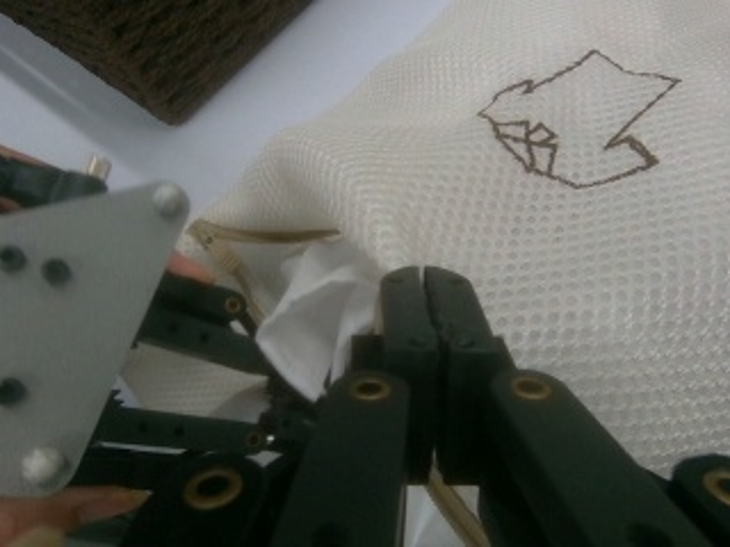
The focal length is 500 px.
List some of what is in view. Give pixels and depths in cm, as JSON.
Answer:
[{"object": "tan zip", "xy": [224, 249], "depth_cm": 20.6}, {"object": "brown outline emblem", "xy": [578, 121], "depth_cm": 18.7}]

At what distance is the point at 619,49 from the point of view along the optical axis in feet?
0.712

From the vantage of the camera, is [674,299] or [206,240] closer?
[674,299]

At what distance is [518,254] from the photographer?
0.143 m

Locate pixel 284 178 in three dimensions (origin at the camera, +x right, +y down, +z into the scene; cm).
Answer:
(-2.9, -3.4, 18.1)

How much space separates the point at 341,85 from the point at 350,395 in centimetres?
27.2

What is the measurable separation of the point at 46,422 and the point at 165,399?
140 millimetres

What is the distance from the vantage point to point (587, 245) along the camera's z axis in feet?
0.475

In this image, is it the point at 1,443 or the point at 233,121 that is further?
the point at 233,121

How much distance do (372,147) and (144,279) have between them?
107mm

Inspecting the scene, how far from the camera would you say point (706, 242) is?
0.138 m

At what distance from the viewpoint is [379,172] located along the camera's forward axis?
16.6 centimetres

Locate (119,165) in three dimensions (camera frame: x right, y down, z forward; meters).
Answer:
(-0.153, -0.068, 0.312)

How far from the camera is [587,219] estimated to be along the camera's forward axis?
0.505 ft

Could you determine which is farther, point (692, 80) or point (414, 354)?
point (692, 80)

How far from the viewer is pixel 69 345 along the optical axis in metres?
0.085

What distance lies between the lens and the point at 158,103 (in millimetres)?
292

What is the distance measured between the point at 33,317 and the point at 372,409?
5.8 cm
